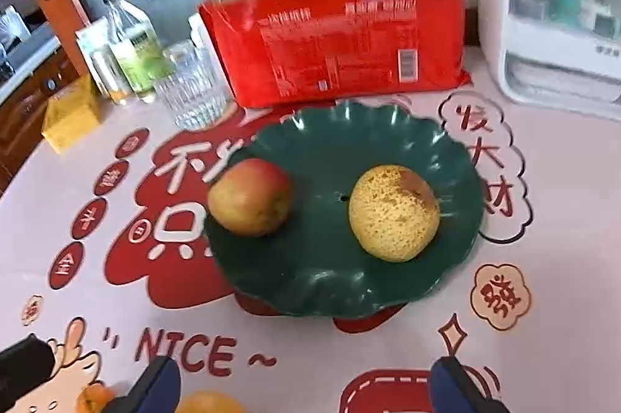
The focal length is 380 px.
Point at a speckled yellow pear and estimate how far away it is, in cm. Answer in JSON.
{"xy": [394, 212], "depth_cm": 24.4}
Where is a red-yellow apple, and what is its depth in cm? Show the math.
Location: (249, 195)
Endpoints: (225, 229), (280, 169)
Apparent size = √((280 − 225)² + (229 − 169)²) = 81 px
Actual size ≈ 6.5 cm
Depth = focal length × actual size ÷ apparent size = 380 × 6.5 ÷ 81 = 30.5 cm
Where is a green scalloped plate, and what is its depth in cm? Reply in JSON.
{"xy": [341, 130], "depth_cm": 36.9}
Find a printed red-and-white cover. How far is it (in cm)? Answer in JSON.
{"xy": [612, 266], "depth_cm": 24.3}
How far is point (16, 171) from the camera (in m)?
1.108
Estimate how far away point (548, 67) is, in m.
0.316
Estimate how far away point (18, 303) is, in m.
0.359
